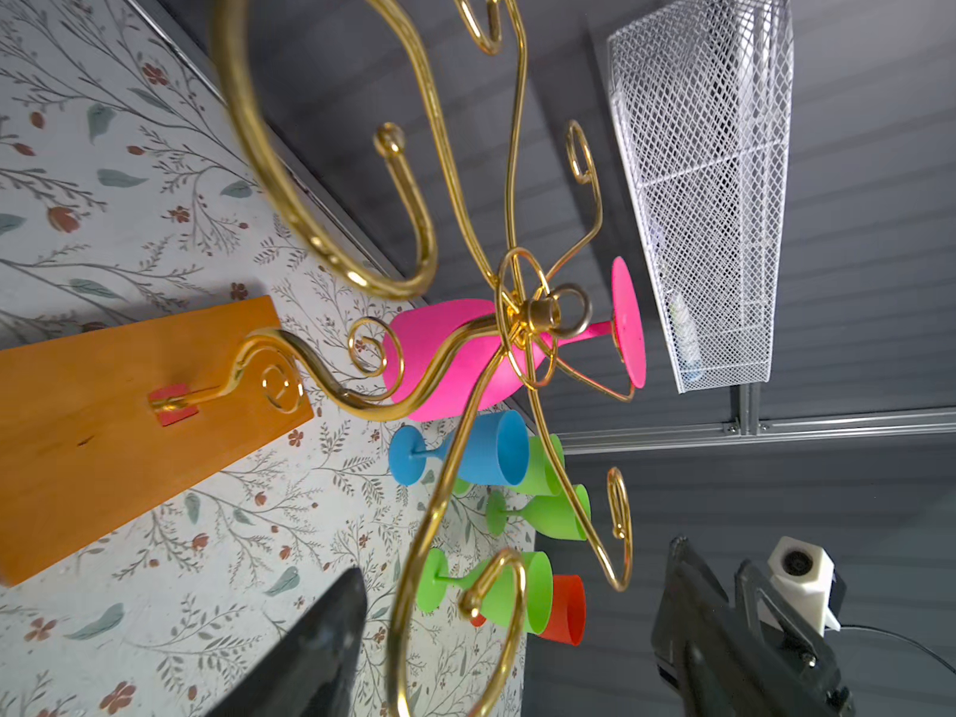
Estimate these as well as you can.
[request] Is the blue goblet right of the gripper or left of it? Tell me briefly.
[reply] Looks like left.
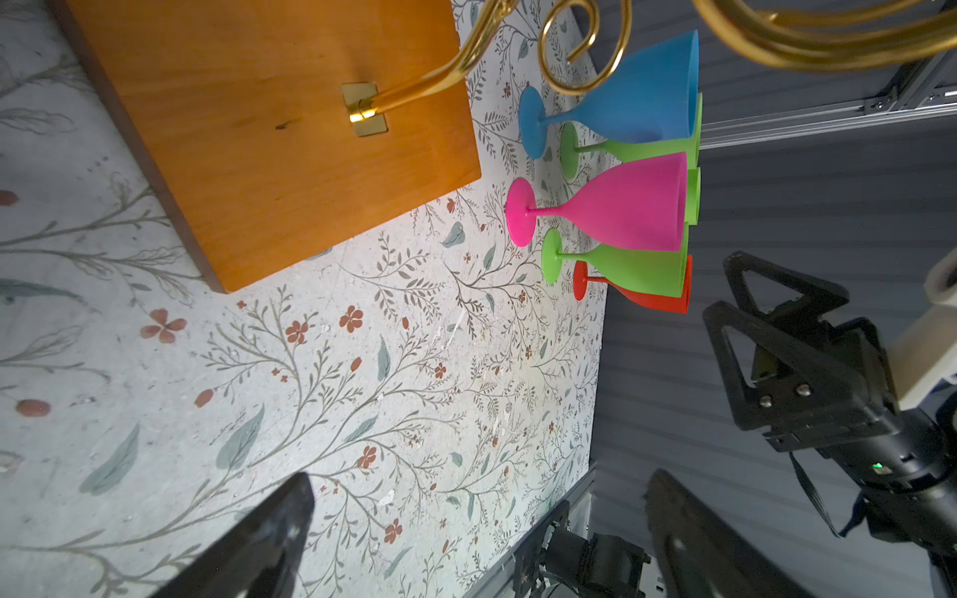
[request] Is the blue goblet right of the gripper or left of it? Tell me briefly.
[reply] Looks like right.
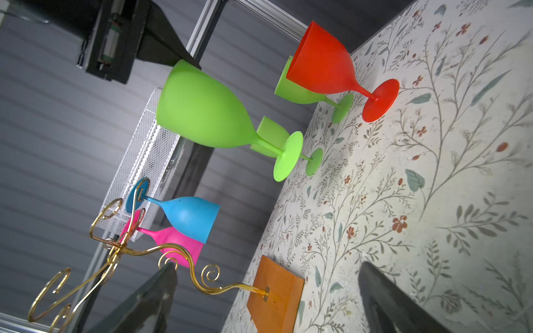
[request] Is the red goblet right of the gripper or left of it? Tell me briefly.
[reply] Looks like right.
